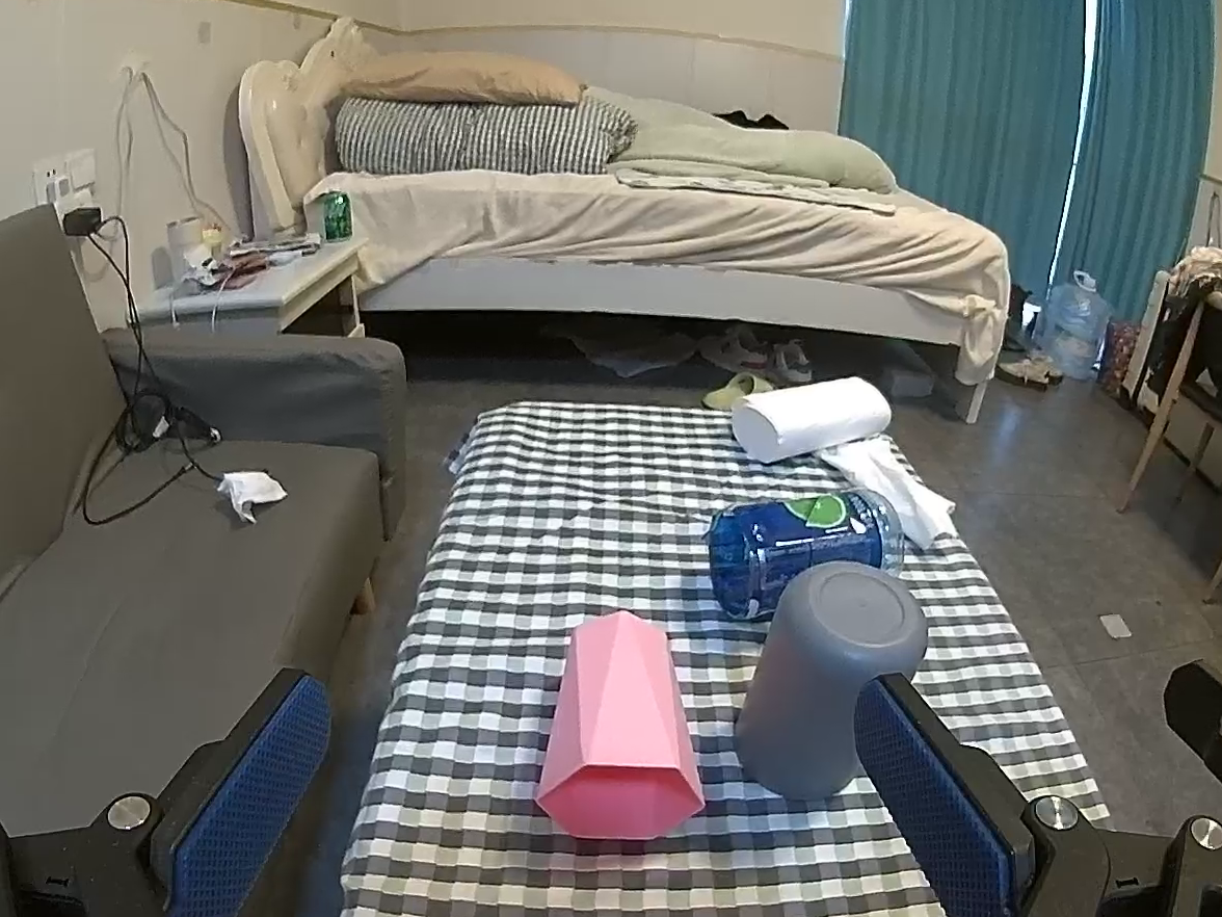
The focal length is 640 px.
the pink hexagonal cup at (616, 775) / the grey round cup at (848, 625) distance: 108 mm
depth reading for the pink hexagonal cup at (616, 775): 232 mm
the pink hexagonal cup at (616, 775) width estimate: 58 mm
